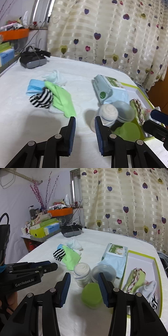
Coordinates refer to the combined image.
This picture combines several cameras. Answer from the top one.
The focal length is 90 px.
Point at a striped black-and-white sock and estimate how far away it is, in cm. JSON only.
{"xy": [41, 98], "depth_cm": 18.9}
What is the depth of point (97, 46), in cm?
69.0
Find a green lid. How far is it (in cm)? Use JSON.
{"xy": [130, 130], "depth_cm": 16.6}
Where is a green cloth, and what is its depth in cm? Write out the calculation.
Position in the image: (62, 101)
Endpoints: (55, 84), (68, 117)
Size in pixels = √((68 − 55)² + (117 − 84)²) = 35 px
Physical size ≈ 9.3 cm
Distance from the camera = focal length × physical size / size in pixels = 90 × 9.3 / 35 = 23.9 cm
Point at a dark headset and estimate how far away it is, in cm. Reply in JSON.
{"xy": [32, 60], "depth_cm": 35.2}
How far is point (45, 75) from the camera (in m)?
0.352
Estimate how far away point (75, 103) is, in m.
0.272
